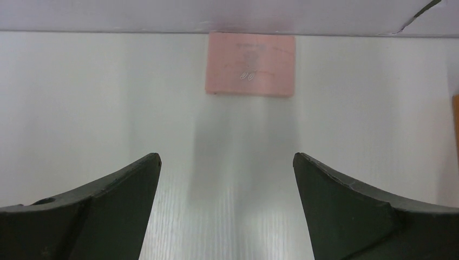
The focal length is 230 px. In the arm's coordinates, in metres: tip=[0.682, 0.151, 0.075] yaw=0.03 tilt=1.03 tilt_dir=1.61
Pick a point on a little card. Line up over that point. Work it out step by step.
Little card: at (250, 59)
Going straight down, the gripper lands at: (227, 158)
Offset right in the picture ≈ 0.019 m
Offset up in the picture ≈ 0.080 m
Picture right, in the arm's axes = (cos(yaw), sin(yaw)) = (cos(0.03), sin(0.03)) = (1.000, 0.030)
Picture up, in the arm's axes = (-sin(yaw), cos(yaw)) = (-0.030, 1.000)
Move = offset right × picture right + offset up × picture up = 0.019 × (1.000, 0.030) + 0.080 × (-0.030, 1.000) = (0.017, 0.081) m
Target = tip + move = (0.682, 0.151) + (0.017, 0.081) = (0.699, 0.232) m
Length of the move = √(0.017² + 0.081²) = 0.083 m
Lined up before moving (within 0.02 m)? 0.083 ≥ 0.02, so no
